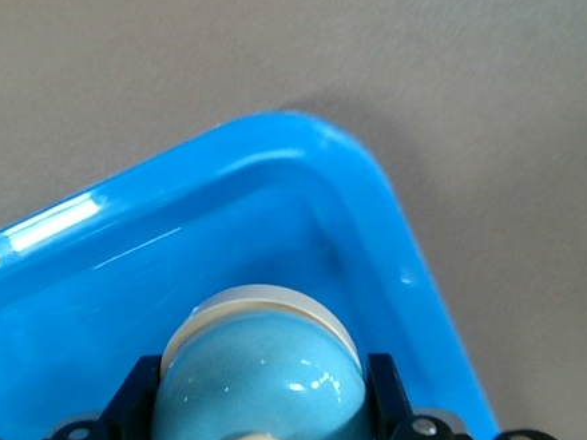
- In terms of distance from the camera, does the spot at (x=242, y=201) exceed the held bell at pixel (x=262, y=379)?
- Yes
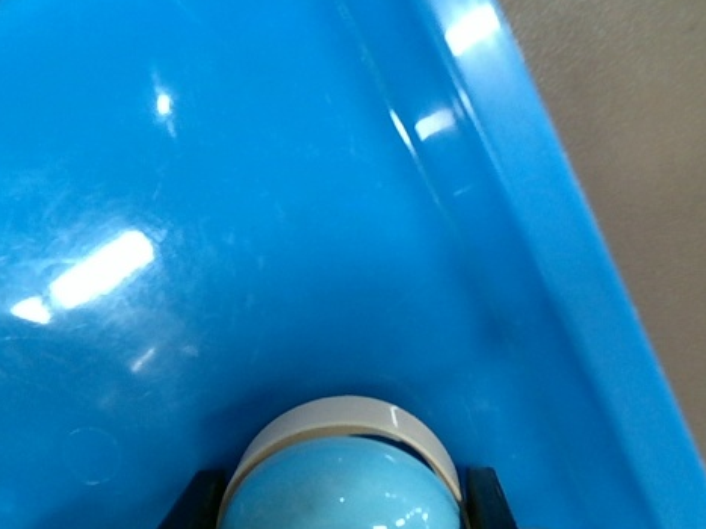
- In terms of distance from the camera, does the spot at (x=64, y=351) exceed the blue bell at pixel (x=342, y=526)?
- Yes
